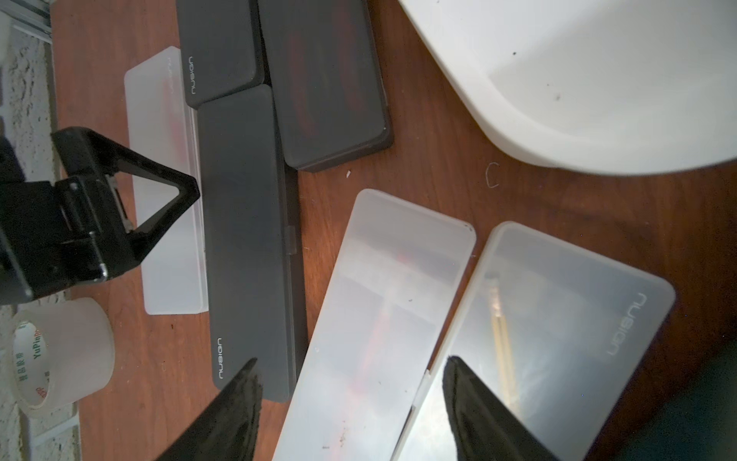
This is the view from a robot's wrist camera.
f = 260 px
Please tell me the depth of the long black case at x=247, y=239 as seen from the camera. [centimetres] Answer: around 19 centimetres
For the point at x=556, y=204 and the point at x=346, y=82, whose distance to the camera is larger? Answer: the point at x=346, y=82
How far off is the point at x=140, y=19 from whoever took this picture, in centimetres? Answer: around 27 centimetres
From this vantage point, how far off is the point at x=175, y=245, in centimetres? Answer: around 23 centimetres
